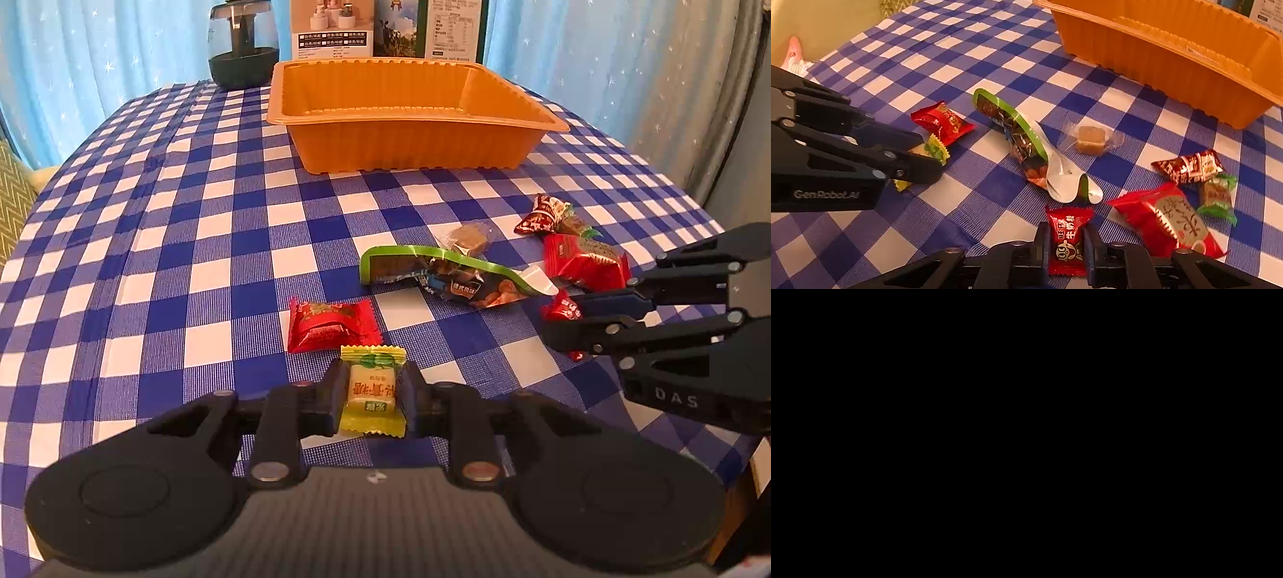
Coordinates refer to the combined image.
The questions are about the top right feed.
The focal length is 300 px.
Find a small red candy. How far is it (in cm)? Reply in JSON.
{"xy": [1068, 240], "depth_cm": 13.3}
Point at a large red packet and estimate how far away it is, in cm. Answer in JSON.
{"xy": [1171, 220], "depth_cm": 15.5}
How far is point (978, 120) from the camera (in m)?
0.242
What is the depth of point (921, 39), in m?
0.344
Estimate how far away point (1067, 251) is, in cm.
13.0
